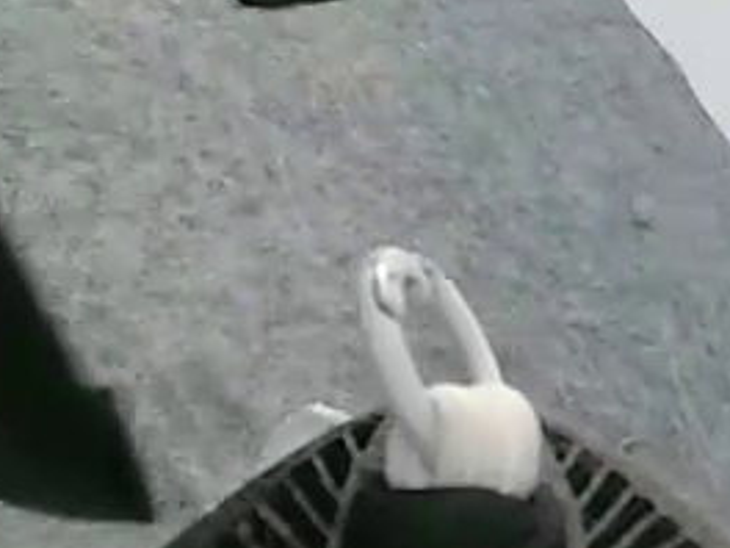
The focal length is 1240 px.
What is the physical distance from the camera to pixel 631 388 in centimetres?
45.2

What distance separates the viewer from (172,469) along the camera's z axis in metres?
0.35

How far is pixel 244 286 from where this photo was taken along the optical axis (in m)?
0.40

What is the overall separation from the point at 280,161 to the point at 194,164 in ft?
0.11

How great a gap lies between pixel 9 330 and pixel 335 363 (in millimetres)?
285

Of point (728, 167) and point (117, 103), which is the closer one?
point (117, 103)

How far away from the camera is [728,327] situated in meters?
0.50

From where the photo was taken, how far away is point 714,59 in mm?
595

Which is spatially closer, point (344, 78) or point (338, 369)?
point (338, 369)

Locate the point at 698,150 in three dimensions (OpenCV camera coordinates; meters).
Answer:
(0.157, -0.058, 0.574)

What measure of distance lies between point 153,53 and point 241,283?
0.319ft

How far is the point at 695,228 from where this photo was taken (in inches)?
21.04

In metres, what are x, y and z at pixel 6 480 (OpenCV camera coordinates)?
(-0.029, 0.017, 0.112)

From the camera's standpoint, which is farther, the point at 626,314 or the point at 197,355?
the point at 626,314

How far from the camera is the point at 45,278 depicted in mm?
366

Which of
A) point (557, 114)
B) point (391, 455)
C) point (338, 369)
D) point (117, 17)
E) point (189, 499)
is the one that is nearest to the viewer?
point (391, 455)

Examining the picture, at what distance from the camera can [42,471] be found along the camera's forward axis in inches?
4.52

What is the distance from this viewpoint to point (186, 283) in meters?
0.39

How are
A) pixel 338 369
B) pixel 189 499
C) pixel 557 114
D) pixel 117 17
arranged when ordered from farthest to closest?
pixel 557 114
pixel 117 17
pixel 338 369
pixel 189 499

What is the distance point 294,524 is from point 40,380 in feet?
0.08

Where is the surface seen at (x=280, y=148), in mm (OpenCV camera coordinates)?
(-29, -44, 443)

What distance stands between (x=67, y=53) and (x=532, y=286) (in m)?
0.18

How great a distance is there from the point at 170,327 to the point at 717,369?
0.730 feet
